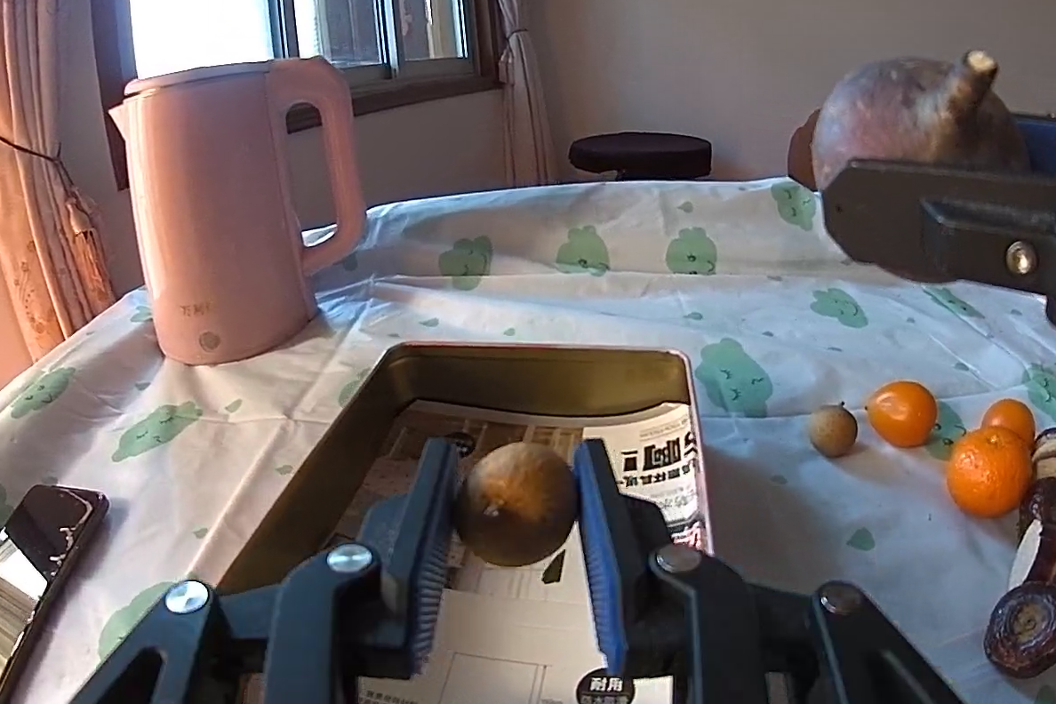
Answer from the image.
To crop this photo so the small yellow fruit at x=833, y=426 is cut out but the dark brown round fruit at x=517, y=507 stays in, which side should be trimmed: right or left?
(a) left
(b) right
b
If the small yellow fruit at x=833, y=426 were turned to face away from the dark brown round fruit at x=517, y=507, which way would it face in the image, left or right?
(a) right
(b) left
a
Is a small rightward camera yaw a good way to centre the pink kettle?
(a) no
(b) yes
a
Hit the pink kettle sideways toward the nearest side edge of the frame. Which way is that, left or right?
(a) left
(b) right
a
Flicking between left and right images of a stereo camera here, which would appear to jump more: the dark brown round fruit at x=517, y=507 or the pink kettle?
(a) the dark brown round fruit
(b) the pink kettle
a
